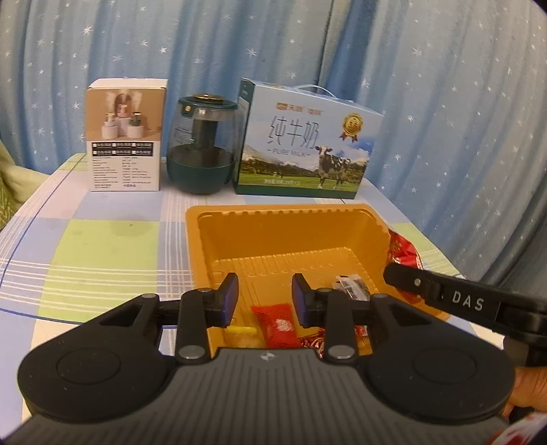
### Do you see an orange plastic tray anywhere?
yes

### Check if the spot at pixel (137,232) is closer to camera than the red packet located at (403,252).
no

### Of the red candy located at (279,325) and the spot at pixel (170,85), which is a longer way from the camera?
the spot at pixel (170,85)

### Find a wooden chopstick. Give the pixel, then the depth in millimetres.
wooden chopstick not visible

